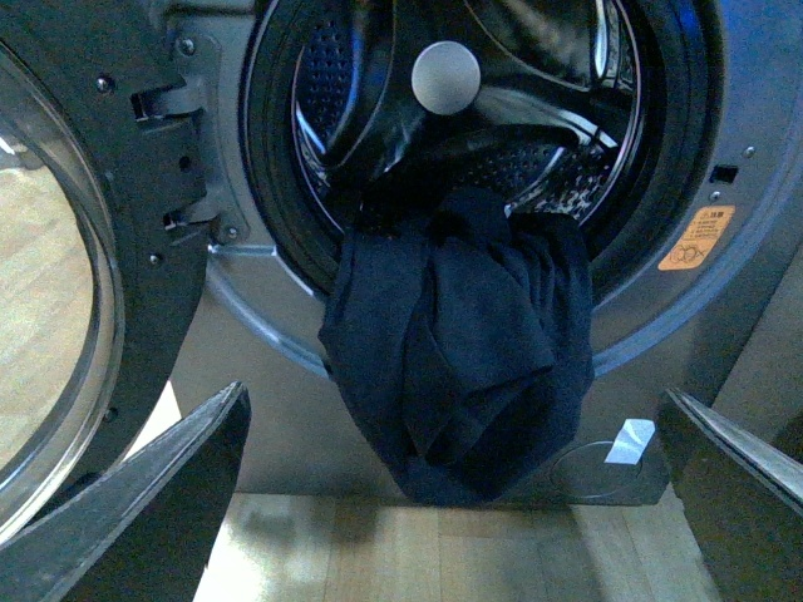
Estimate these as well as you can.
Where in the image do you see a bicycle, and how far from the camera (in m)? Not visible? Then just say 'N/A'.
N/A
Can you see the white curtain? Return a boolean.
False
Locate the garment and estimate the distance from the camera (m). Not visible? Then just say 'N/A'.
(458, 340), 0.424 m
